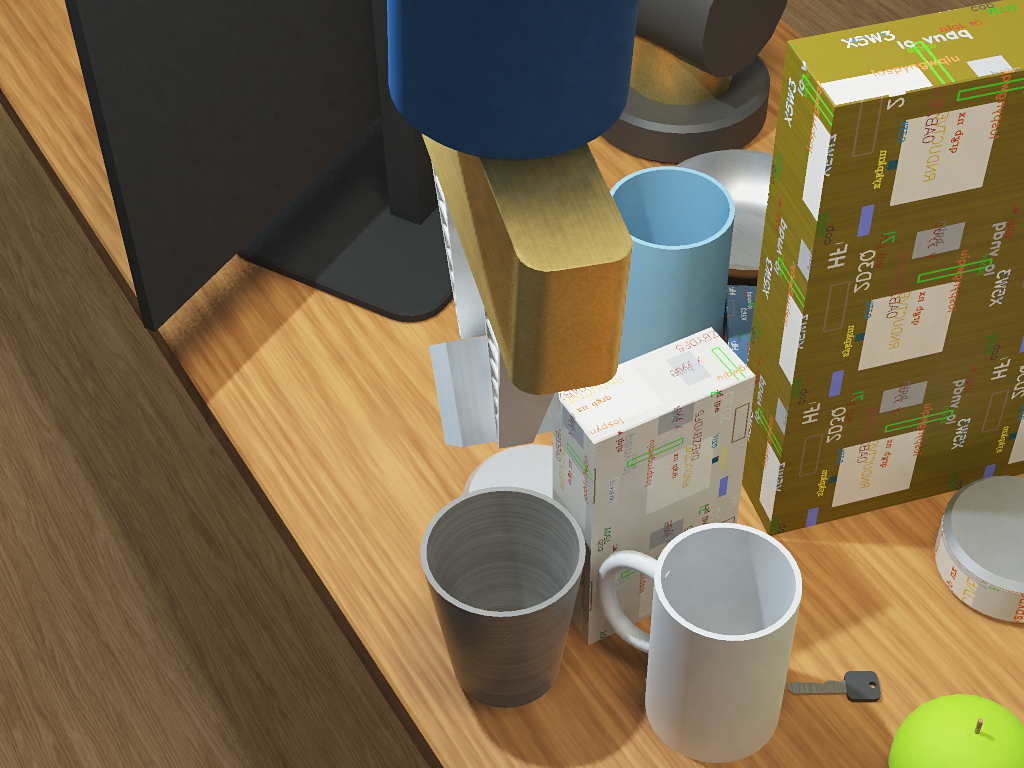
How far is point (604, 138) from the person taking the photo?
1229mm

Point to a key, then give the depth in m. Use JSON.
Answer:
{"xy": [846, 687], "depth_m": 0.893}

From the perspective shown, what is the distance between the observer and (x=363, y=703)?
1993 mm

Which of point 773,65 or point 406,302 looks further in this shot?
point 773,65

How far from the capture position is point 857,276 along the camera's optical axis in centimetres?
83.2

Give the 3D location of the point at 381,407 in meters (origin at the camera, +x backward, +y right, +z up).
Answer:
(-1.047, -0.083, -0.015)

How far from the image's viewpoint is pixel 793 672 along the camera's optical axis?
35.59 inches

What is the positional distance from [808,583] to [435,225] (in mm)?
379

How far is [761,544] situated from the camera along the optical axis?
83.4cm

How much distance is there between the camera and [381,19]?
1044 millimetres

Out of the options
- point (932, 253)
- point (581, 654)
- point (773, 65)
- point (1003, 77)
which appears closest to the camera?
point (1003, 77)

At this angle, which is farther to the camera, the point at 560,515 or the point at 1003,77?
the point at 560,515

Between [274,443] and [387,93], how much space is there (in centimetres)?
24.4

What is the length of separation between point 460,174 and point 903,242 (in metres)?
0.425

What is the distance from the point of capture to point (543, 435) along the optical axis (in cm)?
102.8

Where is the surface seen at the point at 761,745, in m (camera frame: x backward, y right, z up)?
(-0.870, 0.131, -0.190)

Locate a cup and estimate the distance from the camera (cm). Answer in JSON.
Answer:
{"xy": [504, 573], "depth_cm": 90.5}

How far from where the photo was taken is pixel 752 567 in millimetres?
851

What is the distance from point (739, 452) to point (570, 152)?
459 mm
